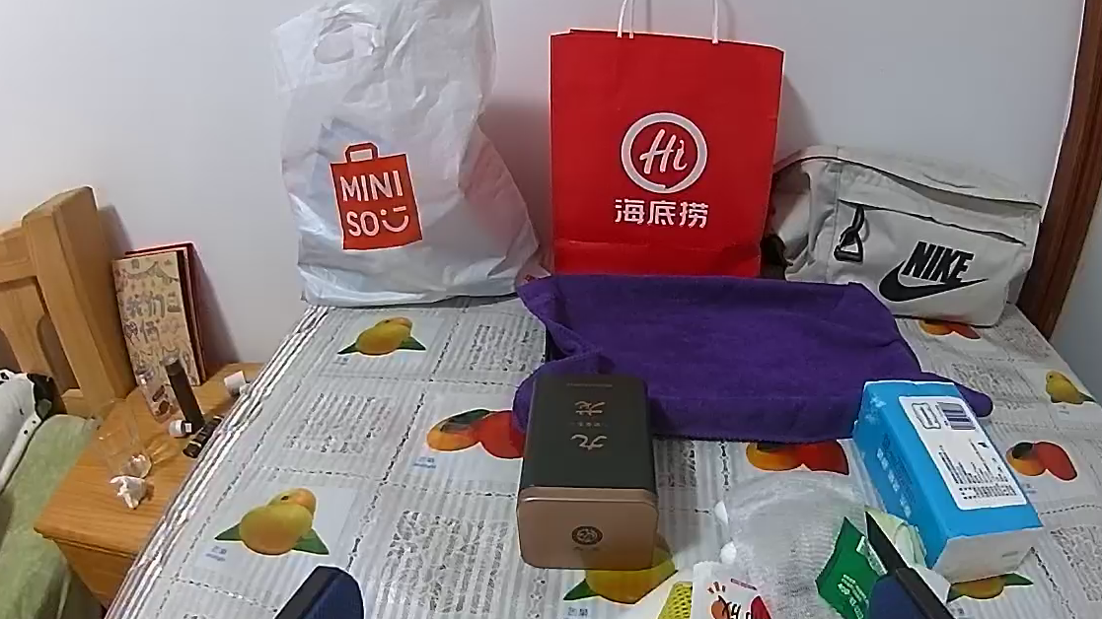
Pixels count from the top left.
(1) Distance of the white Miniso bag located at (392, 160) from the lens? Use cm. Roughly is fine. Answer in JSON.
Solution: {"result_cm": 49}
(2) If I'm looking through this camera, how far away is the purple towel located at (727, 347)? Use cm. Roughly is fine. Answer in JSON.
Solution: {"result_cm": 57}
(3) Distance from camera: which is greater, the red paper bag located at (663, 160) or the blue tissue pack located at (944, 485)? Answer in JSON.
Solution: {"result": "red paper bag"}
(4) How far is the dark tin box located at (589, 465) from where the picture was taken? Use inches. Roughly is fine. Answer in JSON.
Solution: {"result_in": 14}
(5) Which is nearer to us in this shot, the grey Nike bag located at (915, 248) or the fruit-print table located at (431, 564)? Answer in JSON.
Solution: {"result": "fruit-print table"}
